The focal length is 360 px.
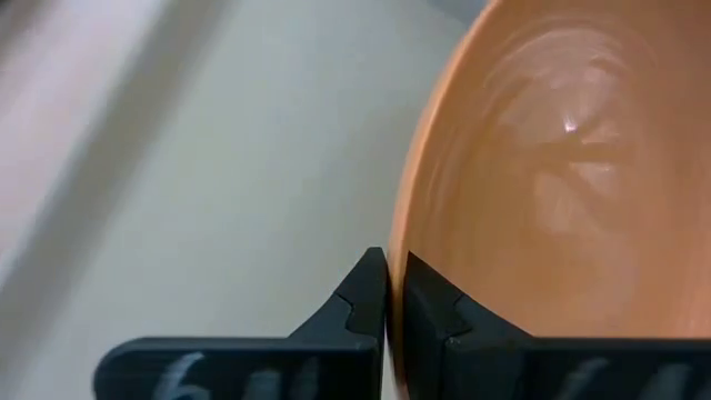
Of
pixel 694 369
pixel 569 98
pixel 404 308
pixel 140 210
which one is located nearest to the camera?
pixel 694 369

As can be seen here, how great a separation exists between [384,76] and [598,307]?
184mm

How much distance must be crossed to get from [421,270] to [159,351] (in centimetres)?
6.3

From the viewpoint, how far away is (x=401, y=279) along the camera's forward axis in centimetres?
8.6

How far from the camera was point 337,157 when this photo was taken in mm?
241

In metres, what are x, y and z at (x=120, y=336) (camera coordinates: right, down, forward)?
(-0.147, 0.082, 0.220)

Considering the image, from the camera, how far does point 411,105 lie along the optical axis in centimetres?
24.9

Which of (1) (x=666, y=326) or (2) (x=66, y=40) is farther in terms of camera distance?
(2) (x=66, y=40)

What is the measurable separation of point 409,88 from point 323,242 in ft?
0.399

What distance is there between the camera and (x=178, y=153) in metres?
0.231

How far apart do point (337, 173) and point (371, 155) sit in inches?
1.05

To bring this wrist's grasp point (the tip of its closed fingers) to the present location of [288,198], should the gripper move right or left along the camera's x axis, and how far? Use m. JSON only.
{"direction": "left", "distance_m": 0.056}

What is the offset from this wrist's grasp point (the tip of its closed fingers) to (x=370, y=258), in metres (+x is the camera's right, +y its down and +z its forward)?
(-0.007, -0.004, -0.014)

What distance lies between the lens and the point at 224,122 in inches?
9.25

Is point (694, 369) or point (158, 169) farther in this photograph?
point (158, 169)

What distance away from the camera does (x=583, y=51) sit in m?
0.142

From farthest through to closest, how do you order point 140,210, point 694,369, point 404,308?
point 140,210 → point 404,308 → point 694,369

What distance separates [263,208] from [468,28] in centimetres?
19.2

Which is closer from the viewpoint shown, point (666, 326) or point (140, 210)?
point (666, 326)

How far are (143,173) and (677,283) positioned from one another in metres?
0.293

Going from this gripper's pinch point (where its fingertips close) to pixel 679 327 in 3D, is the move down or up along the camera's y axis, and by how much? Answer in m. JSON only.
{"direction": "down", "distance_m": 0.036}

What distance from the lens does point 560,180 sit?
0.151 meters

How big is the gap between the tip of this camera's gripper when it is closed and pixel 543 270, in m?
0.079

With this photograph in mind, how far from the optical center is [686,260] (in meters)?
0.161

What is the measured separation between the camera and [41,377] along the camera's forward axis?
213 mm

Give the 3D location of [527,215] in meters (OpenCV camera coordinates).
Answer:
(0.070, 0.005, 0.148)

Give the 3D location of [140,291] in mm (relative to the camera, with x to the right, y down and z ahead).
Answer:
(-136, 55, 223)
